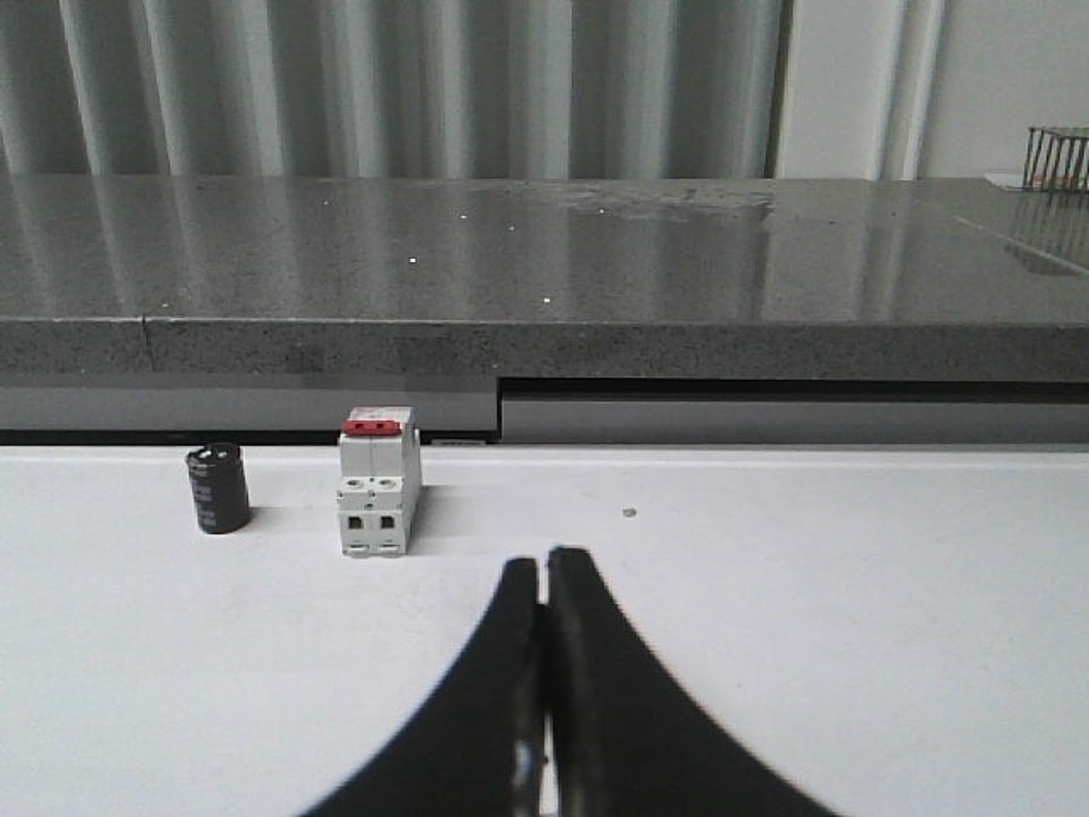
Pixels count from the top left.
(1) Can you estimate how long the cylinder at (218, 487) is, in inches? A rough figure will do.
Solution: 2 in end to end.
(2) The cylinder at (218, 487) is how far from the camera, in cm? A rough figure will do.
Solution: Approximately 48 cm.
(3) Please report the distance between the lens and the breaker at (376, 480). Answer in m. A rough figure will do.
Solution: Somewhere near 0.46 m.
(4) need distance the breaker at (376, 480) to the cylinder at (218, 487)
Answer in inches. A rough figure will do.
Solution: The distance is about 4 in.
